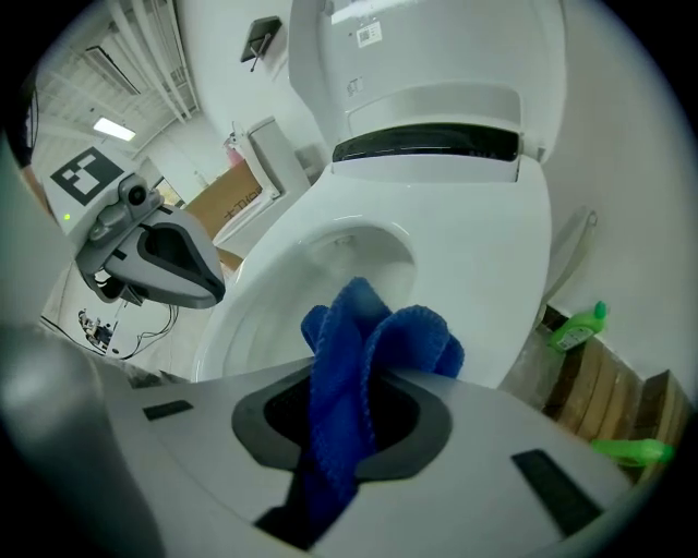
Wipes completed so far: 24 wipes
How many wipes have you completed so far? 24 wipes
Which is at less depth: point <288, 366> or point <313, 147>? point <288, 366>
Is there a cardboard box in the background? Yes, there is a brown cardboard box in the background.
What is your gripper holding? A blue cloth.
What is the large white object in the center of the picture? It is a toilet with its lid raised.
